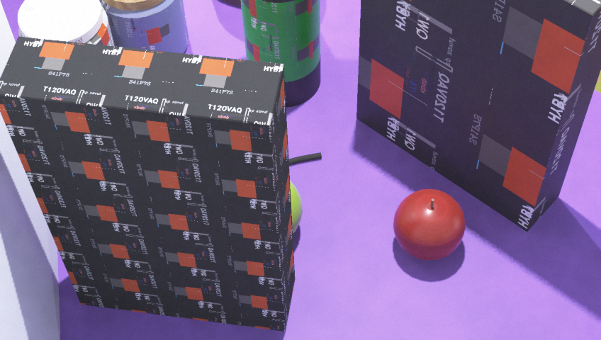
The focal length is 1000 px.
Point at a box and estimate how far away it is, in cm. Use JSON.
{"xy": [159, 176], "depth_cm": 71.4}
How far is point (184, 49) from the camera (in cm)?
107.2
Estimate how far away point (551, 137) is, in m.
0.825
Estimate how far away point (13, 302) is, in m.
0.720
